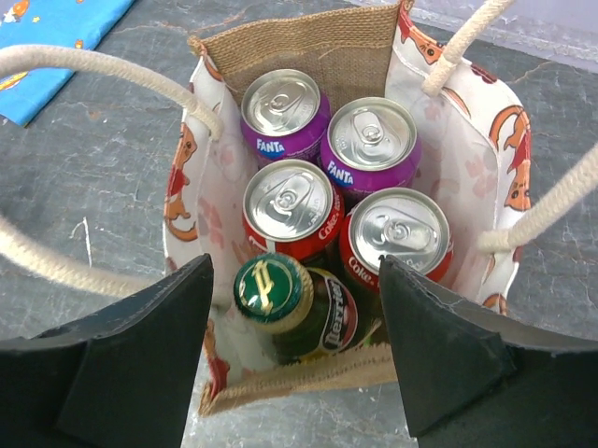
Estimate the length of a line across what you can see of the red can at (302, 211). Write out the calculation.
Real size ~ 6.1 cm
Opposite edges: (243, 202), (342, 218)
Size in pixels = sqrt((342 - 243)**2 + (218 - 202)**2) = 100 px
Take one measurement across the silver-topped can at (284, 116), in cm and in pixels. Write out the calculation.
Real size ~ 5.9 cm
Opposite edges: (242, 120), (330, 113)
Size in pixels = sqrt((330 - 242)**2 + (120 - 113)**2) = 88 px
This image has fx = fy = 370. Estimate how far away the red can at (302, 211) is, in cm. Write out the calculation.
Depth = focal length * real size / size in pixels = 370 * 6.1 / 100 = 22.6 cm
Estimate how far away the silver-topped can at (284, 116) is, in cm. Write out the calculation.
Depth = focal length * real size / size in pixels = 370 * 5.9 / 88 = 24.8 cm
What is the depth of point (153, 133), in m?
0.403
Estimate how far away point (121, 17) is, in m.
0.482
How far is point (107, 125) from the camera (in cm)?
41.9
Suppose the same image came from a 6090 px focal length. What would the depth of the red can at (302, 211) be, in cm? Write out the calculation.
Depth = focal length * real size / size in pixels = 6090 * 6.1 / 100 = 371.5 cm
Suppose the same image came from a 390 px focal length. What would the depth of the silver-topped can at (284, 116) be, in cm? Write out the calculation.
Depth = focal length * real size / size in pixels = 390 * 5.9 / 88 = 26.1 cm
